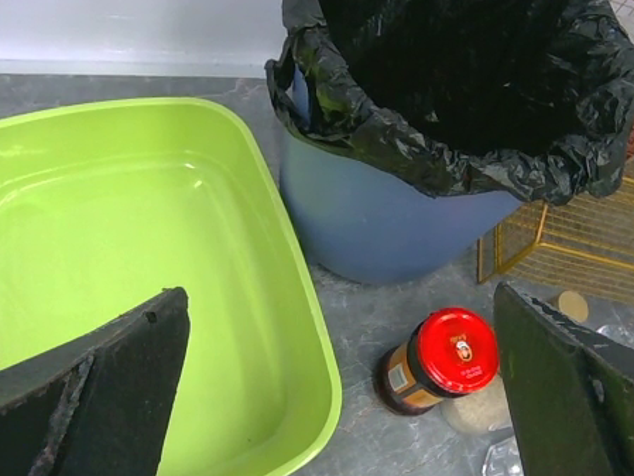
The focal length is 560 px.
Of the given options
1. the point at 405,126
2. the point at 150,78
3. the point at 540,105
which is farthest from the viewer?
the point at 150,78

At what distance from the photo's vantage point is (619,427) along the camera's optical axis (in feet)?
0.257

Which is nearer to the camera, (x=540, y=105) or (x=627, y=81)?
(x=627, y=81)

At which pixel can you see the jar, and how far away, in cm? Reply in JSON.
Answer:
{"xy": [441, 360], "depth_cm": 41.2}

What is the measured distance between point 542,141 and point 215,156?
317mm

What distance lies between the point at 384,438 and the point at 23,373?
1.519ft

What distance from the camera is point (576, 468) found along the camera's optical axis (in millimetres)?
93

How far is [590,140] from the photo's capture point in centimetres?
35.1

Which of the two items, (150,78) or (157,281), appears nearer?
(157,281)

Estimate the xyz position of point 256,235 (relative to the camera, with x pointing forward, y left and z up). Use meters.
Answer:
(0.547, 0.059, 0.003)

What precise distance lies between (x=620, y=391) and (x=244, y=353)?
1.516 ft

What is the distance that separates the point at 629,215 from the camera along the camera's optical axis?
2.281 ft

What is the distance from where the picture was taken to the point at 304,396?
48.1 centimetres

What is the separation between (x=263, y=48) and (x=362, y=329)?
358 millimetres

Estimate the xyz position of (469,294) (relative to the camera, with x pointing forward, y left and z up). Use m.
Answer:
(0.597, -0.167, -0.061)

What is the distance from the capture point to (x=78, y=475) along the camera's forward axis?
0.303ft

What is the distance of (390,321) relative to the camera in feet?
1.850

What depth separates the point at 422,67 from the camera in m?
0.528
